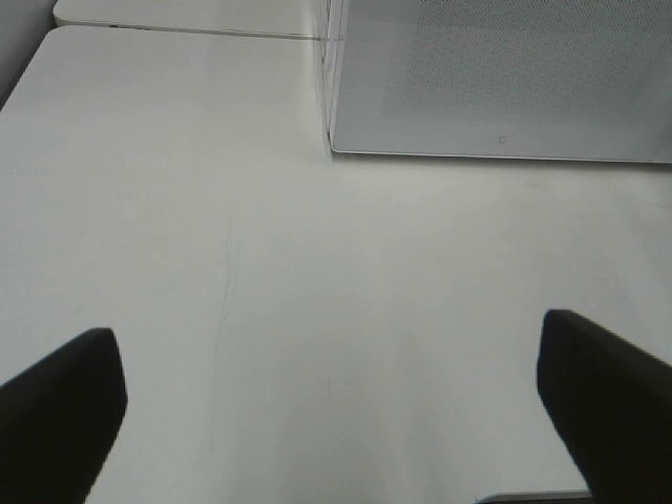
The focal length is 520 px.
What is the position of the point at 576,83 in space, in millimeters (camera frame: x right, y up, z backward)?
(215, 129, -462)

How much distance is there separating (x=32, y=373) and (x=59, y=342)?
1.048ft

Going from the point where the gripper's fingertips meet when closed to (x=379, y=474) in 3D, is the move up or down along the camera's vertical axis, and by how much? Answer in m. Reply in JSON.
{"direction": "down", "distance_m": 0.125}

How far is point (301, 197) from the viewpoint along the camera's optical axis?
491 mm

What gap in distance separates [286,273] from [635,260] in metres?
0.311

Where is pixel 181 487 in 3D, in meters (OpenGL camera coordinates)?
(-0.093, -0.158, -0.319)

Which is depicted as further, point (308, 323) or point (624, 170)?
point (624, 170)

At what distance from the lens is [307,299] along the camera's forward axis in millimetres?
416

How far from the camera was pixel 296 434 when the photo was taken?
0.345 metres

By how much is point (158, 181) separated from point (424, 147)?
25.9 centimetres

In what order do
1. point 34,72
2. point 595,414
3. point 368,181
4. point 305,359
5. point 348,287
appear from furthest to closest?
point 34,72 > point 368,181 > point 348,287 > point 305,359 > point 595,414

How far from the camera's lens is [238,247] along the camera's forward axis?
0.446 metres

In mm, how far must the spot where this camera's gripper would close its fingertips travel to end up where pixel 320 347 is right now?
275

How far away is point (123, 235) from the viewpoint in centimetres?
44.5

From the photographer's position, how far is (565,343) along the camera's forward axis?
0.110m

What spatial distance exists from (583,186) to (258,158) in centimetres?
32.8

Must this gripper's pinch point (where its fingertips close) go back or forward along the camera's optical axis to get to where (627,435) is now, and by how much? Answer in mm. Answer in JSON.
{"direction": "back", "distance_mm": 30}

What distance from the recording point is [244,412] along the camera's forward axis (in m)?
0.352

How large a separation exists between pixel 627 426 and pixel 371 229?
1.252 ft

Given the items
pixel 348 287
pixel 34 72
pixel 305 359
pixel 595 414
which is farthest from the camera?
pixel 34 72

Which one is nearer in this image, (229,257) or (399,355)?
(399,355)

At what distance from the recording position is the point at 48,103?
557mm

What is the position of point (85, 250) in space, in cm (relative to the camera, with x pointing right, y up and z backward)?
(-20.6, -1.8, -43.3)

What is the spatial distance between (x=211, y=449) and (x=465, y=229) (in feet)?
0.927

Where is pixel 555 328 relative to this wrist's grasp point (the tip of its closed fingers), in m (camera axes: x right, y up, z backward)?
(0.048, 0.010, 0.007)

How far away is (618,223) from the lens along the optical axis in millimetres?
495
